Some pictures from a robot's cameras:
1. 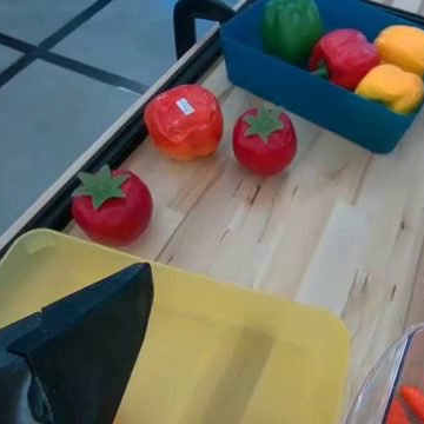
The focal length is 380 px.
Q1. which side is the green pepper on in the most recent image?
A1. Right

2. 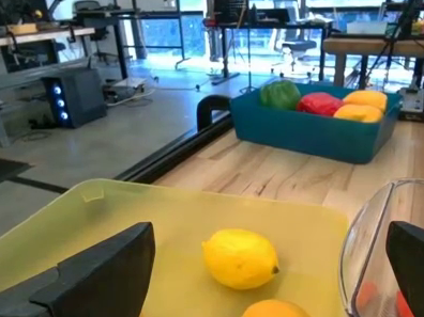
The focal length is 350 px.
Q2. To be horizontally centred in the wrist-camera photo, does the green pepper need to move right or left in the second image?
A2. Left

